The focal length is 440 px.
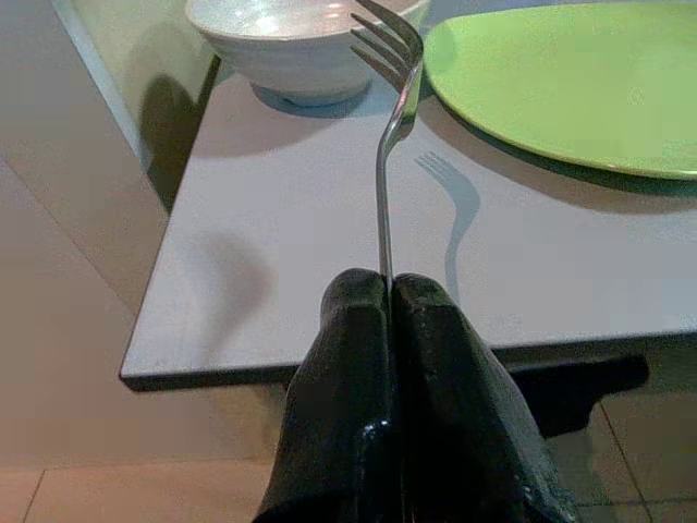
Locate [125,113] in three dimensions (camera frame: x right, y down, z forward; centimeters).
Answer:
(-14.2, -9.0, 27.7)

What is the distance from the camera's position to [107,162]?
0.950 ft

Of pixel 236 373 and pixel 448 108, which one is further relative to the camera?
pixel 448 108

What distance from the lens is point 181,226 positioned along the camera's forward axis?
23.0cm

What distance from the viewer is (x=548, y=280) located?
182 mm

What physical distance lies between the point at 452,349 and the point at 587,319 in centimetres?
12.7

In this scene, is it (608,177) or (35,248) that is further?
(35,248)

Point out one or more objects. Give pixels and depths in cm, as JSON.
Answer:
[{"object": "grey table", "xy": [272, 272], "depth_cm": 20.2}]

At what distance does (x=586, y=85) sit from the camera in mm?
273

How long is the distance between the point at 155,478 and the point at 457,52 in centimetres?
87.0

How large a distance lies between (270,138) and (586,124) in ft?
0.598

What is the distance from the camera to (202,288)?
0.200m

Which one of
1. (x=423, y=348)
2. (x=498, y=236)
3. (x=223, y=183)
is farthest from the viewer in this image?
(x=223, y=183)

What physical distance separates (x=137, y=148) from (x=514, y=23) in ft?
0.955

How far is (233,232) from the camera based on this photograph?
8.75 inches

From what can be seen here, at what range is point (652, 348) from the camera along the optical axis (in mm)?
167

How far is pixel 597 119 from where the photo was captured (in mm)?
245

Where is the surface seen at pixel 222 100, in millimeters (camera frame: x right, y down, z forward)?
(-91, -110, 312)
